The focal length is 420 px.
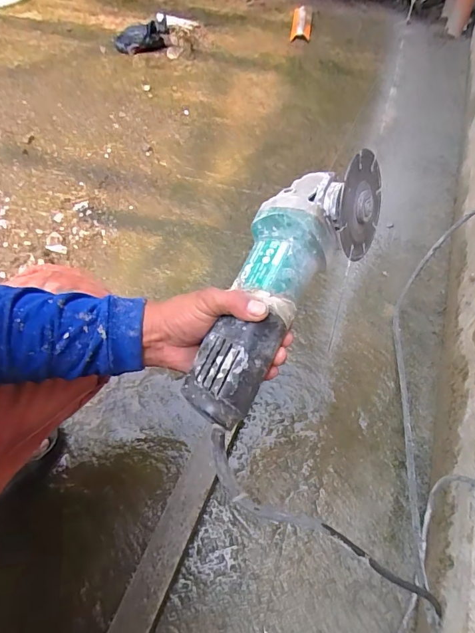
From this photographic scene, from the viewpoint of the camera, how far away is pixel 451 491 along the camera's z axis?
1.726 ft

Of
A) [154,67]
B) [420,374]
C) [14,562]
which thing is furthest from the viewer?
[154,67]

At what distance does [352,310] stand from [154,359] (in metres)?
0.525

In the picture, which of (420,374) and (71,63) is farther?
(71,63)

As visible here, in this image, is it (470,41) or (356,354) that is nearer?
(356,354)

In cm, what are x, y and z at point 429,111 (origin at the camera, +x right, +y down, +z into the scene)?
(50.0, -52.1, 110.5)

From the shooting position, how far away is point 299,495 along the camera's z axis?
62.8 cm

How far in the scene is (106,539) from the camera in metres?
0.610

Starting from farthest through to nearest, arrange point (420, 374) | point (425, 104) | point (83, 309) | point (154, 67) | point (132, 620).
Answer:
point (154, 67) → point (425, 104) → point (420, 374) → point (132, 620) → point (83, 309)

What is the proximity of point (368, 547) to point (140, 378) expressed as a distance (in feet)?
1.513

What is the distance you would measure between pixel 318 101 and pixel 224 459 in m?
1.065

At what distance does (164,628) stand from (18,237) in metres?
0.802

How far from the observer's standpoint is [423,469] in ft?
2.080

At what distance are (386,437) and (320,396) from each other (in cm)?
12.7

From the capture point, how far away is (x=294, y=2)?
1423 mm

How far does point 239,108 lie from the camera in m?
1.173

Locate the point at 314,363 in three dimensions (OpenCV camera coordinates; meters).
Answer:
(0.142, 0.090, 0.750)

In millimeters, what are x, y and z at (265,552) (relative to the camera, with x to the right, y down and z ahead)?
(43, 348, 585)

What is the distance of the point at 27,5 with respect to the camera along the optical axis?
4.818ft

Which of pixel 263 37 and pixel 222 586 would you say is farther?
pixel 263 37

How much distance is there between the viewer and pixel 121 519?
2.045 ft

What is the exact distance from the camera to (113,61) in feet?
4.288

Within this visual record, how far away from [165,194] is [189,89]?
0.397 metres
